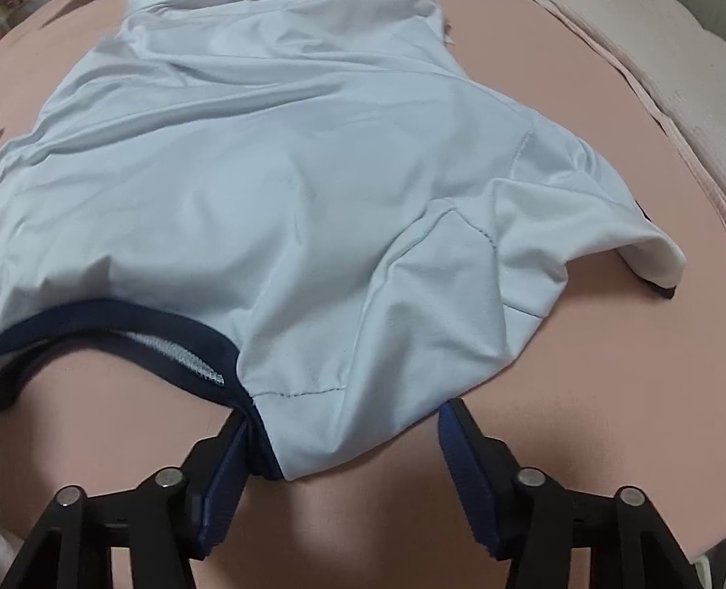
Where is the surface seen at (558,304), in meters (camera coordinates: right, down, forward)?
(0.086, 0.004, 0.145)

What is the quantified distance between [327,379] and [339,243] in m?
0.046

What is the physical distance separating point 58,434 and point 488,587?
19.2cm

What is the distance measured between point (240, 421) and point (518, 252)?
112mm

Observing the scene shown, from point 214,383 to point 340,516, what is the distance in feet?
0.217

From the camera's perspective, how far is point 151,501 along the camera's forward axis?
59mm

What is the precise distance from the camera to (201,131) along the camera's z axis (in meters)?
0.161

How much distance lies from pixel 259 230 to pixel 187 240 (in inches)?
1.14

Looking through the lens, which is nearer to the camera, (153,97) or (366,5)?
(153,97)

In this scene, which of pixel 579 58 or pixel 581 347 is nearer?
pixel 581 347

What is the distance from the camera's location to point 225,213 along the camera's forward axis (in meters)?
0.131

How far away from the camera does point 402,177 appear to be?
0.435 feet

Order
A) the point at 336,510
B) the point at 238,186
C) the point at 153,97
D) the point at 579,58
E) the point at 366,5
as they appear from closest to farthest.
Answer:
the point at 336,510 → the point at 238,186 → the point at 153,97 → the point at 366,5 → the point at 579,58

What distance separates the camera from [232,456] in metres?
0.085

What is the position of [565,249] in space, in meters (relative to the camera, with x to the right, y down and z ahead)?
(0.076, -0.018, 0.122)

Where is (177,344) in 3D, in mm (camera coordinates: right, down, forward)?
(-71, 19, 127)

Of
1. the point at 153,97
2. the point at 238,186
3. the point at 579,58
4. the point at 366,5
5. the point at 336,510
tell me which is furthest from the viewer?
the point at 579,58

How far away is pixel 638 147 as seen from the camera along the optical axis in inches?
8.01

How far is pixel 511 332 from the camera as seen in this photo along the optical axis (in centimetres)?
13.1

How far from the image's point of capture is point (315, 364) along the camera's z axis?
0.121 metres

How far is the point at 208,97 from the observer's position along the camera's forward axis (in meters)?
0.175

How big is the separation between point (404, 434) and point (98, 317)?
0.134 m

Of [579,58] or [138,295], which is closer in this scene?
[138,295]
